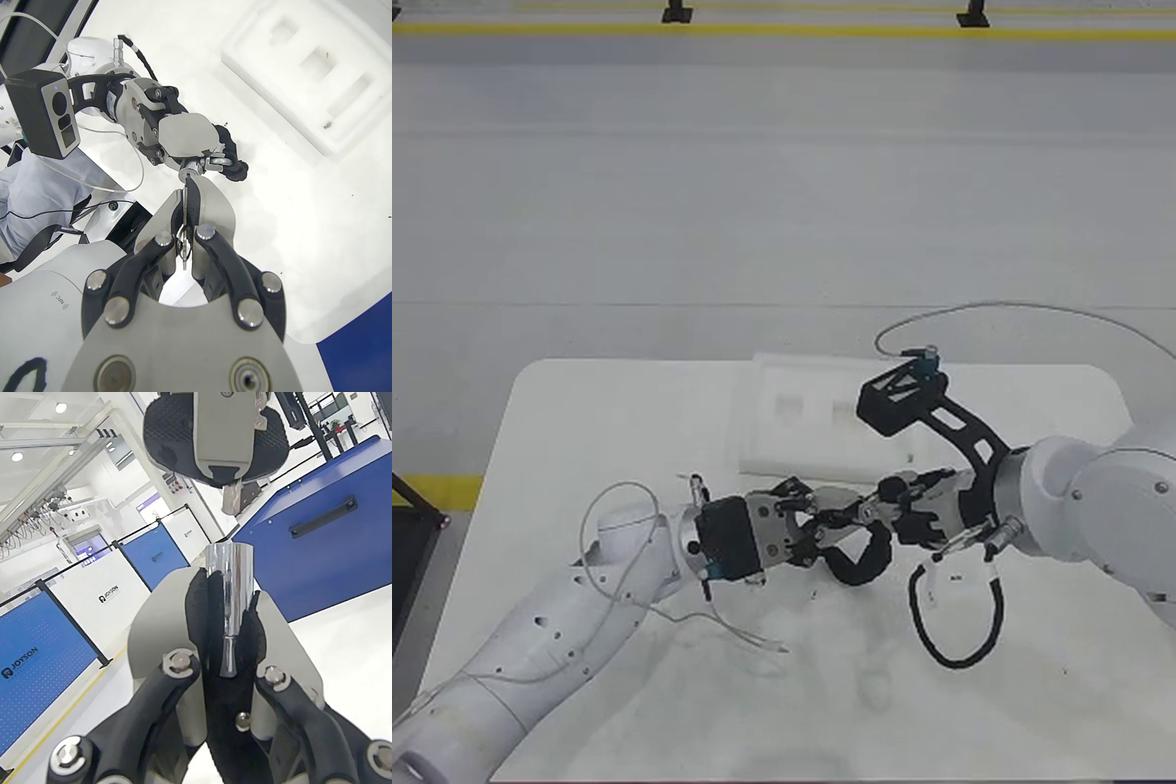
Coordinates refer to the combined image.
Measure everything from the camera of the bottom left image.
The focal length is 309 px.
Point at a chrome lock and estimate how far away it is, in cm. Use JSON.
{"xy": [229, 567], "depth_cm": 12.1}
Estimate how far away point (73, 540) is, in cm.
589.7
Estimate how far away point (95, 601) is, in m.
3.844
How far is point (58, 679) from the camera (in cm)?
310.3
